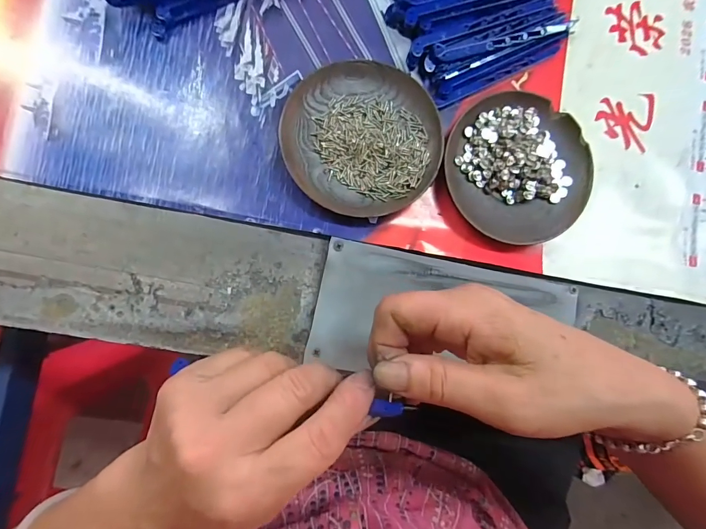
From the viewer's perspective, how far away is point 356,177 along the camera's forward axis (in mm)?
287

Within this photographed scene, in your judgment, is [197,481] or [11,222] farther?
[11,222]

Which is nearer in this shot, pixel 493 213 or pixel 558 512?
pixel 493 213

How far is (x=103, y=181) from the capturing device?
0.908 feet

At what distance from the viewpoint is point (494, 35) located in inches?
11.87

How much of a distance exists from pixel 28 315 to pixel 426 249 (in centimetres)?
28.3

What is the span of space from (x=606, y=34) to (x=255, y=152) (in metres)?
0.309

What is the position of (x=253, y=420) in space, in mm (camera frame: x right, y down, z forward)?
(-41, 63, 157)

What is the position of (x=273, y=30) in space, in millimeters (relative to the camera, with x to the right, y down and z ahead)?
(-62, -181, 300)

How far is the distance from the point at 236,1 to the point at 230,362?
276 mm

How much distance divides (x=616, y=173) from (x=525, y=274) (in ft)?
0.384

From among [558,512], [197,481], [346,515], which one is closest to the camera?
[197,481]

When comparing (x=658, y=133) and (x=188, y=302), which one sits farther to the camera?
(x=658, y=133)

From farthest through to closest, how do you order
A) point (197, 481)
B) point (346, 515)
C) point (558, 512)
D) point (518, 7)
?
1. point (558, 512)
2. point (518, 7)
3. point (346, 515)
4. point (197, 481)

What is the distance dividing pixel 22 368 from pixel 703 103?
659 mm

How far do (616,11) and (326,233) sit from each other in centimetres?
31.1

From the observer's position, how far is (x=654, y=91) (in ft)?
1.053

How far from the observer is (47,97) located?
10.92 inches

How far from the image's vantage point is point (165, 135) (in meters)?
0.284

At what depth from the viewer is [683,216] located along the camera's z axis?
1.044 feet

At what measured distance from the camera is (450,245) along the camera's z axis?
293 millimetres

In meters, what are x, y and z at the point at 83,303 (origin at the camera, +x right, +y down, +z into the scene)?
(-0.188, 0.027, 0.270)

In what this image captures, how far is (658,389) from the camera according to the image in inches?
6.61
